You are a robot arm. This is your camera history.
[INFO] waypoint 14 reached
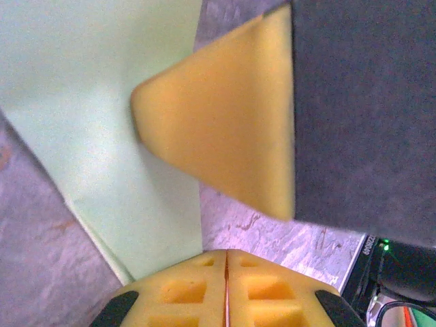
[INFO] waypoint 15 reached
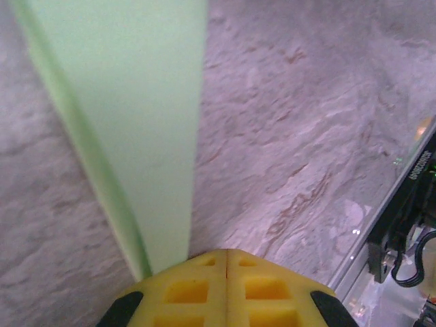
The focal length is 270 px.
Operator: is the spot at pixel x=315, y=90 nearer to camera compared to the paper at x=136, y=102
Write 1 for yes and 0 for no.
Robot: 0
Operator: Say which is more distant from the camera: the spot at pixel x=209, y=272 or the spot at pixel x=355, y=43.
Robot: The spot at pixel x=355, y=43.
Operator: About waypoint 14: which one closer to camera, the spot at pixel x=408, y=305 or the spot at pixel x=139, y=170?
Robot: The spot at pixel x=139, y=170.
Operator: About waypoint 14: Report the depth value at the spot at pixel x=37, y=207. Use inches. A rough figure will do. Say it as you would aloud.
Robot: Two inches.
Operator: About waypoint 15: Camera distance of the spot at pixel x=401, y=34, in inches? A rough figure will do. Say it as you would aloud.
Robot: Six inches.
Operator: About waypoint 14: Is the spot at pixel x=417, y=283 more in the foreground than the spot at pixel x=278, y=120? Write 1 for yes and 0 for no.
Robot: 0
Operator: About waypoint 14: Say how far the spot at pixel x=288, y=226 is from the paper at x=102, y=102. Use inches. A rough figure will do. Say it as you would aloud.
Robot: Four inches.
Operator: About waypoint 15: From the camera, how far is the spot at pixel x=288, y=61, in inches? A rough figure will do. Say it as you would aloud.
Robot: Four inches.
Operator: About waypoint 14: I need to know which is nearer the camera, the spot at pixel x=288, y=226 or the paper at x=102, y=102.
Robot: The paper at x=102, y=102.
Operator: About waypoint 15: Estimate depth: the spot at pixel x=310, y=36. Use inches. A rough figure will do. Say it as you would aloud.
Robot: Four inches.
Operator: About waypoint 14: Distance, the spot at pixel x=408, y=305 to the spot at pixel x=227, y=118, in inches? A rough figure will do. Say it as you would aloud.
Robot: Twelve inches.
